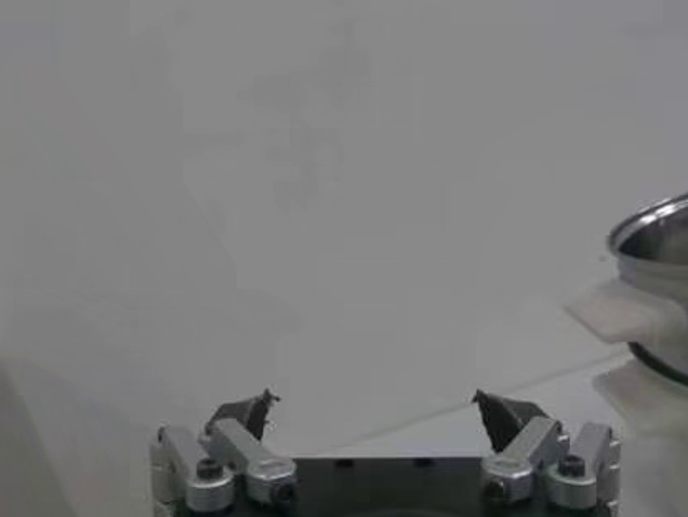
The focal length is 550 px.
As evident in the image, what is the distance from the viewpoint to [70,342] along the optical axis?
654mm

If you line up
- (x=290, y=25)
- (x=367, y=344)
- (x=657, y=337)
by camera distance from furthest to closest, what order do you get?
(x=367, y=344) > (x=290, y=25) > (x=657, y=337)

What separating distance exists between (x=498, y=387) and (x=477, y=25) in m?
0.436

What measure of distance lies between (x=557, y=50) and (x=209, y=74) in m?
0.396

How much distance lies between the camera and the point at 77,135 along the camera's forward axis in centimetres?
61.3

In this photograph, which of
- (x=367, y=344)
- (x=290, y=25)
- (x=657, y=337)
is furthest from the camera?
(x=367, y=344)

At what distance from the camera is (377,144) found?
63.7 centimetres

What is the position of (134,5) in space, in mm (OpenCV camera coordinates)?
(-225, -270, 594)

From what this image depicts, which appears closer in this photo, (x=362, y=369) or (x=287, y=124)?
(x=287, y=124)

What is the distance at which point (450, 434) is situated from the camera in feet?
2.090

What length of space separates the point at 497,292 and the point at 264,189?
31.0cm

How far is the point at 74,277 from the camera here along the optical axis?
640 mm

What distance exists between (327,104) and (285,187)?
4.13 inches

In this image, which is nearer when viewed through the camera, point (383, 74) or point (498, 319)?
point (383, 74)

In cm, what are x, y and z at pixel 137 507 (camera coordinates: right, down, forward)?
(-26.9, 32.4, 70.1)

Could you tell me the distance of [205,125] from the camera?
24.43 inches

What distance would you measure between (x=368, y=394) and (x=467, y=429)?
128 mm

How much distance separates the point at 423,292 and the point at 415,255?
4.7cm

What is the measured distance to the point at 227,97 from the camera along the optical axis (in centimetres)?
61.7

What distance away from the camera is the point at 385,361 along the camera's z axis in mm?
683

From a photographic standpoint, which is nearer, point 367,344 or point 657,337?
point 657,337

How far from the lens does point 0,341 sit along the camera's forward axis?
0.649m

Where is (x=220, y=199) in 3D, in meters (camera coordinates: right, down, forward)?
(-0.142, -0.068, 0.635)
